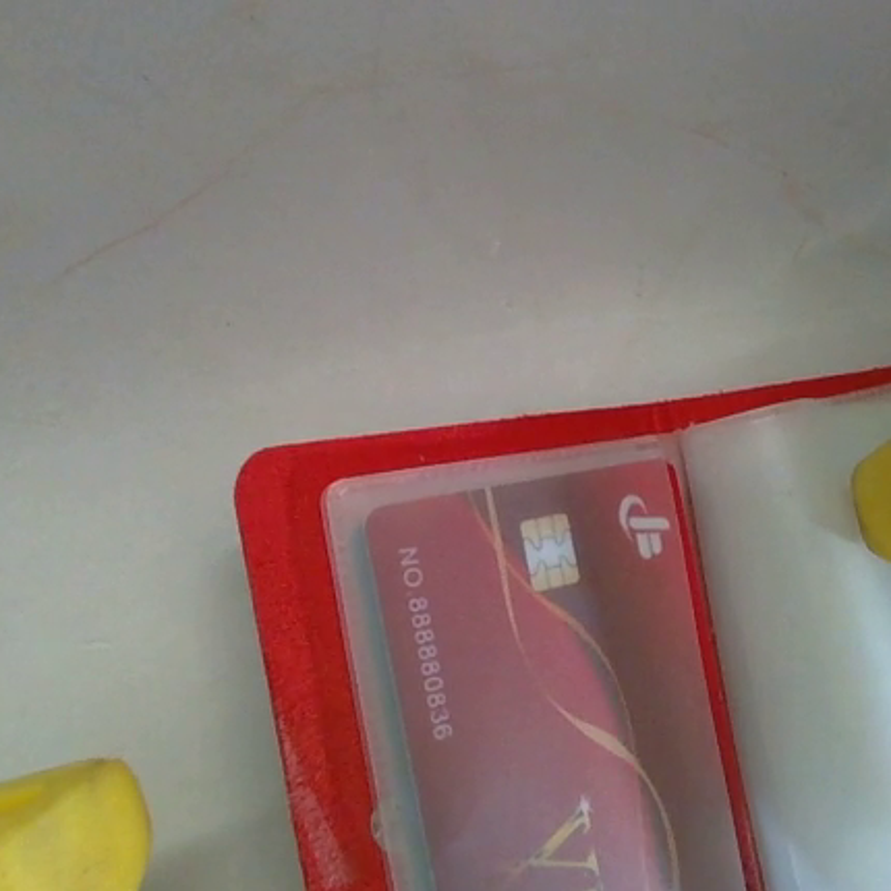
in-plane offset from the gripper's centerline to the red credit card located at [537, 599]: 0.2 cm left, then 0.5 cm up
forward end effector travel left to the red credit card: 3.5 cm
